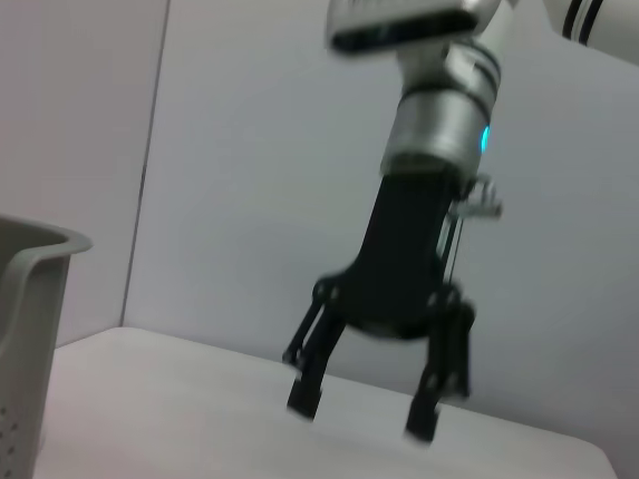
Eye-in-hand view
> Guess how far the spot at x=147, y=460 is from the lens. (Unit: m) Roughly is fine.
0.51
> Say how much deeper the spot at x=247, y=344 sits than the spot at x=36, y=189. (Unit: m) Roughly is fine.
0.19
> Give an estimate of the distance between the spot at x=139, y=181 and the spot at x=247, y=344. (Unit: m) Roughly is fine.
0.24
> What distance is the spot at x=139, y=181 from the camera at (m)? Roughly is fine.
0.83
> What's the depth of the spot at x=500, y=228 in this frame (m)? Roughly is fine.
0.78
